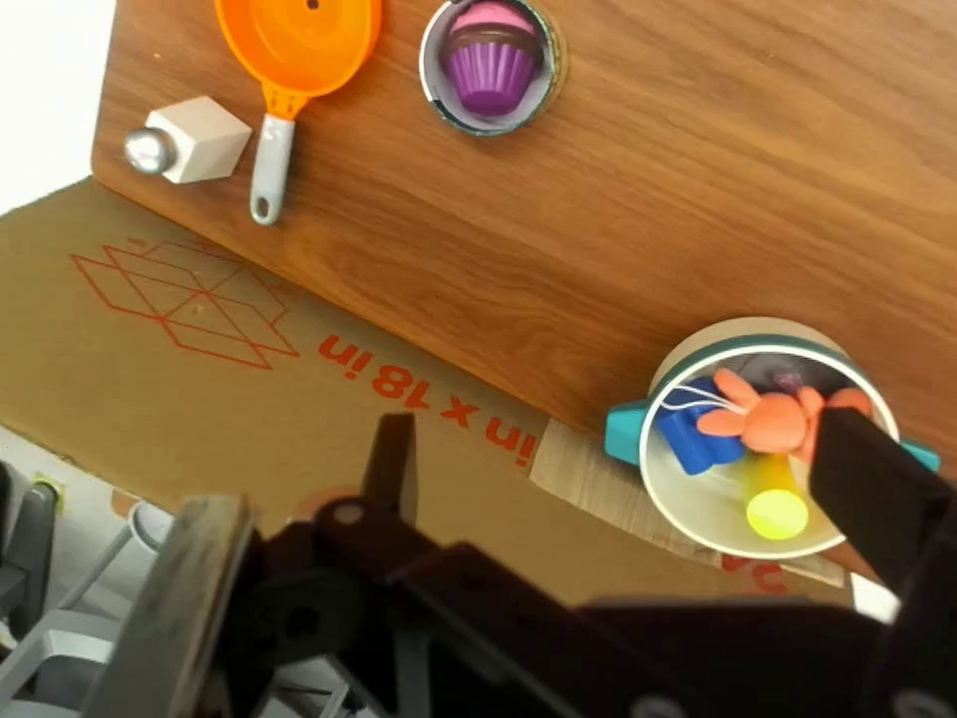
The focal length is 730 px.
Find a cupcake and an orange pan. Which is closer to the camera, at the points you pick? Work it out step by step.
Cupcake: pixel (492, 48), depth ~ 34.8 cm
Orange pan: pixel (302, 41), depth ~ 41.5 cm
Compare the depths: 34.8 < 41.5
Answer: cupcake
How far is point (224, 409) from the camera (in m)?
0.42
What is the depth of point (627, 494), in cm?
48.1
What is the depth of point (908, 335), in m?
0.40
